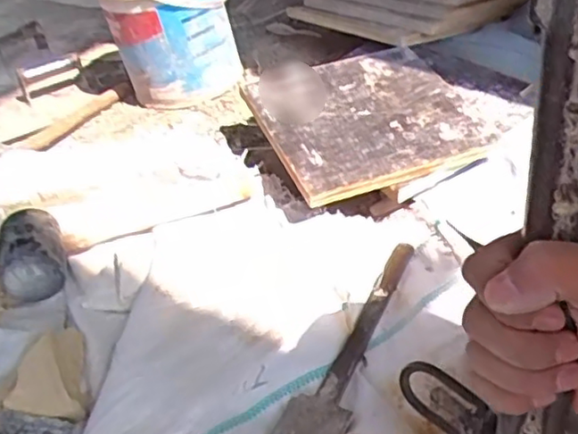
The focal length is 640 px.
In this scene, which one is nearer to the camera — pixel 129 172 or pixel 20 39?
pixel 129 172

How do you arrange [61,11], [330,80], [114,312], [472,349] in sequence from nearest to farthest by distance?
[472,349]
[114,312]
[330,80]
[61,11]

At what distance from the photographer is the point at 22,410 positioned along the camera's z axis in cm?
55.3

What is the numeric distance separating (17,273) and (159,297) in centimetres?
14.8

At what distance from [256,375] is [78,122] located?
50.7cm

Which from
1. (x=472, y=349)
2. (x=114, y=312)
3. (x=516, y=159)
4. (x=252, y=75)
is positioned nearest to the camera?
(x=472, y=349)

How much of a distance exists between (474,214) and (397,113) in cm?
15.5

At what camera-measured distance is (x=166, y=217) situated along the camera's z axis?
0.75m

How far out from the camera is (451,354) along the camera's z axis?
0.57 meters

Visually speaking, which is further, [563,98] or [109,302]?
[109,302]

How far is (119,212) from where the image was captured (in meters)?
0.74

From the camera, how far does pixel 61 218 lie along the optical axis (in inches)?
29.05

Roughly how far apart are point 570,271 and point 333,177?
1.458 ft

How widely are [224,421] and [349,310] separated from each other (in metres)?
0.16

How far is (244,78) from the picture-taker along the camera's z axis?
3.150ft

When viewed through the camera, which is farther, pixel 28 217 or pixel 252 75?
pixel 252 75

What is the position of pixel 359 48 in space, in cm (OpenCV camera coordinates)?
(10.1, -23.8, 89.7)

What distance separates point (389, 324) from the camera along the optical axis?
61.8cm

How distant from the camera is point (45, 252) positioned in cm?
66.9

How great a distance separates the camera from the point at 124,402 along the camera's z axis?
547mm

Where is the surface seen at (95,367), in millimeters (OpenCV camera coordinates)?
(-182, 142, 619)

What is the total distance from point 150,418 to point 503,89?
0.60 meters

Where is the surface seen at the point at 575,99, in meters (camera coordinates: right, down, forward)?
(0.106, -0.043, 0.230)
